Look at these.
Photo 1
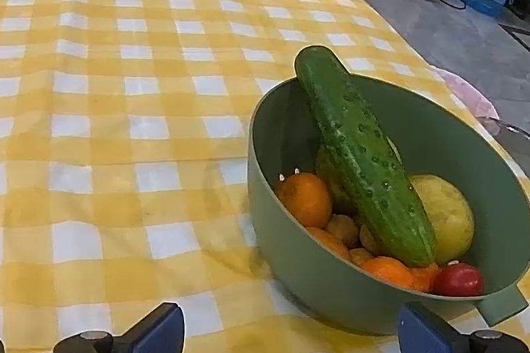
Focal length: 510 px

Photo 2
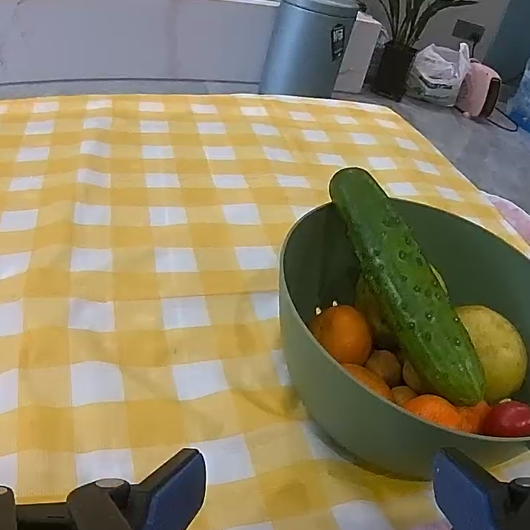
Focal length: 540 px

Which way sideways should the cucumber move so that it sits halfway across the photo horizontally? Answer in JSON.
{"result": "left"}

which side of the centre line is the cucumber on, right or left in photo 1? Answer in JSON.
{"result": "right"}

